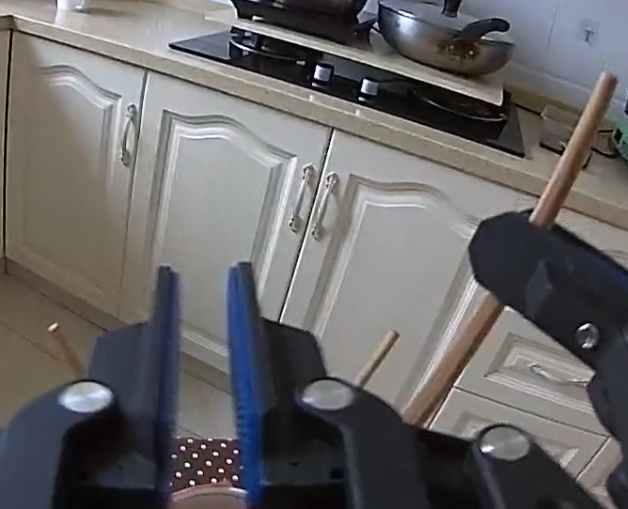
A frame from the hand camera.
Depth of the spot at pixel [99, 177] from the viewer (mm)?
1268 millimeters
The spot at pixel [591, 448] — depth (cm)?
116.5 centimeters
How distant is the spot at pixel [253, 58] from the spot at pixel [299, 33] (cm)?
12.0 centimeters
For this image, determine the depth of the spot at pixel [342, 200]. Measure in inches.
43.1 inches
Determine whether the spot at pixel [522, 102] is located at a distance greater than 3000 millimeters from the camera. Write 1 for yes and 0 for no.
0
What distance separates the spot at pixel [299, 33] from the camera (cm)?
113.0 centimeters
